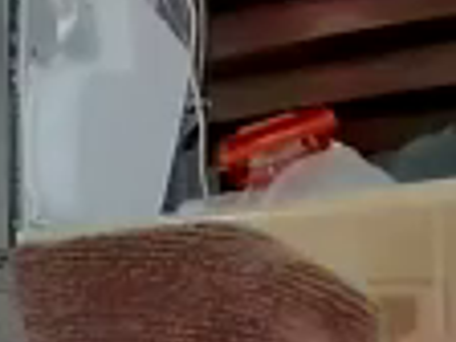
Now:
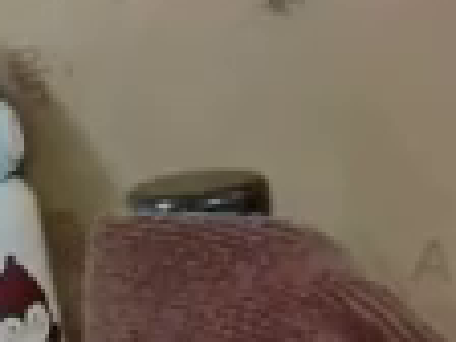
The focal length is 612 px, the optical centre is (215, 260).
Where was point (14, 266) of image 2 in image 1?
out of view
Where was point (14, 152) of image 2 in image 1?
out of view
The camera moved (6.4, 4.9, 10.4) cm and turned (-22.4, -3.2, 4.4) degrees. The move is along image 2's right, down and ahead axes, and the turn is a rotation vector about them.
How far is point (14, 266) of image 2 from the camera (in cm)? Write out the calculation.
Same point in image 1: out of view, so can't triangulate
Depth by eye ≈ 23.4 cm
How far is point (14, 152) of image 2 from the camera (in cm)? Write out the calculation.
Same point in image 1: out of view, so can't triangulate
Depth by eye ≈ 23.8 cm
